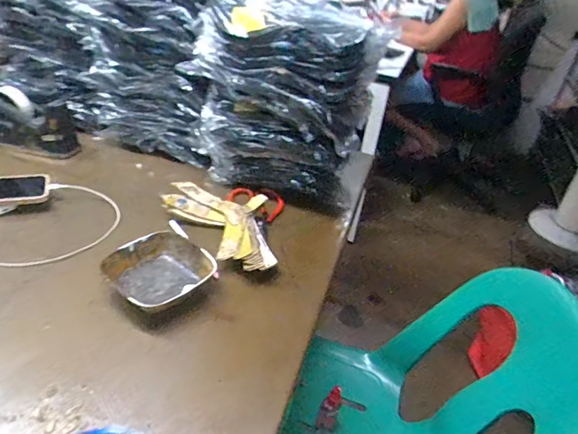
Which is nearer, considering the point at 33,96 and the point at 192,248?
the point at 192,248

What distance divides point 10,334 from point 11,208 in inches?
10.89

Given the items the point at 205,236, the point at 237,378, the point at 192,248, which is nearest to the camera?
the point at 237,378

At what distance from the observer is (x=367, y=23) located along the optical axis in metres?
0.719

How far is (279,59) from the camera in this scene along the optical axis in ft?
2.254

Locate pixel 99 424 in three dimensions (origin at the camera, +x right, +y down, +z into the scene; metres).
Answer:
(-0.195, 0.213, 0.437)

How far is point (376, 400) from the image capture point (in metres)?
0.831

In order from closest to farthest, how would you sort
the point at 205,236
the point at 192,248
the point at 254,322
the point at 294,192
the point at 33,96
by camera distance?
the point at 254,322 → the point at 192,248 → the point at 205,236 → the point at 294,192 → the point at 33,96

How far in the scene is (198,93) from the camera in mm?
813

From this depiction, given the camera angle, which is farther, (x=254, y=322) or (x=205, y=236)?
(x=205, y=236)

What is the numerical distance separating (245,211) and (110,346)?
0.312 metres

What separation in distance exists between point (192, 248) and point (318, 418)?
0.419 m

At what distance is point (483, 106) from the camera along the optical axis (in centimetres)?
242.2

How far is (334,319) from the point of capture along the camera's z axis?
165.3 centimetres

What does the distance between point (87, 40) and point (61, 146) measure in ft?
0.739

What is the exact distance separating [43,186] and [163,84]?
0.957ft

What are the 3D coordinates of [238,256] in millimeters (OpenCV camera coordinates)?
(-74, 58, 626)

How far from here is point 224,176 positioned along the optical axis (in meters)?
0.858

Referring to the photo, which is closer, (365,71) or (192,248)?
(192,248)

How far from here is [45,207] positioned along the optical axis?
0.735 meters

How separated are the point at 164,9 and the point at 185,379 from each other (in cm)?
61.9

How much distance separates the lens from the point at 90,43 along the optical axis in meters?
0.838

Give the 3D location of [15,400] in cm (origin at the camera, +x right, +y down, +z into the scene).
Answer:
(-28.9, 19.4, 44.9)
